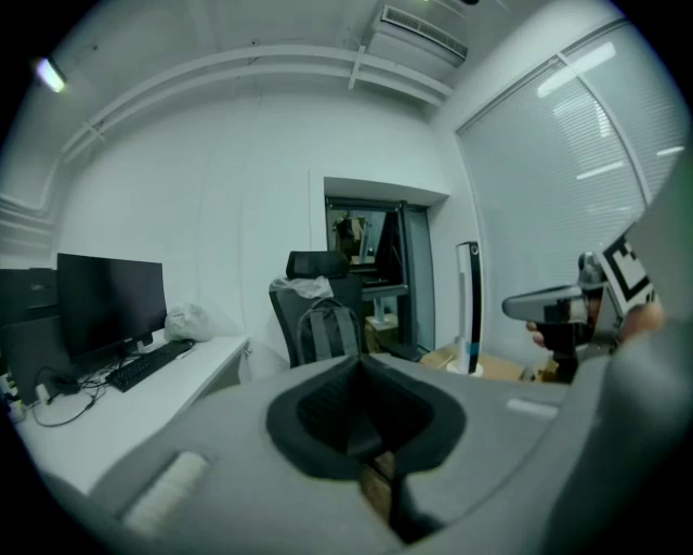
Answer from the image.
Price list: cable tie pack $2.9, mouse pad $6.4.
[request] am i right that the spot at (376, 235) is further from camera than the backpack at (324, 332)
[reply] yes
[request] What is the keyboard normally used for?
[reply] It is used for typing text and commands into a computer.
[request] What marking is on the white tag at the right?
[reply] A black-and-white square marker pattern.
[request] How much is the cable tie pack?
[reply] $2.9
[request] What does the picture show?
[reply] A wide-angle view of a white-walled office with a computer on a desk, an office chair holding a backpack, and a gripper-like device in the foreground.
